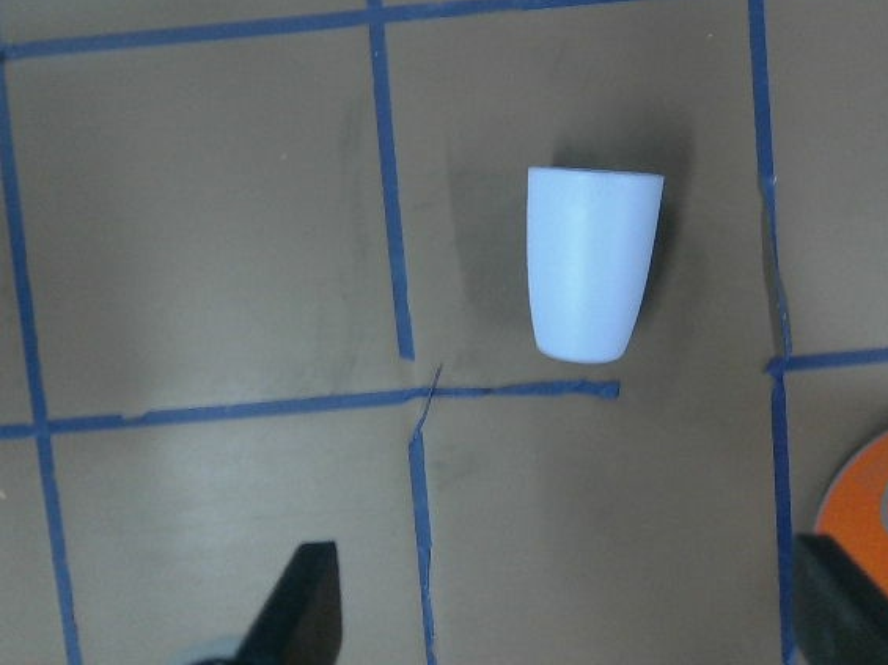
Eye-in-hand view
1. I need the offset from my fingertips to the cup along my own left/right, up/down and forward/back axes.
Options: 0.033 metres right / 0.046 metres up / 0.245 metres forward | 0.033 metres left / 0.046 metres down / 0.245 metres forward | 0.033 metres left / 0.046 metres up / 0.245 metres forward | 0.033 metres right / 0.046 metres down / 0.245 metres forward
0.033 metres right / 0.046 metres up / 0.245 metres forward
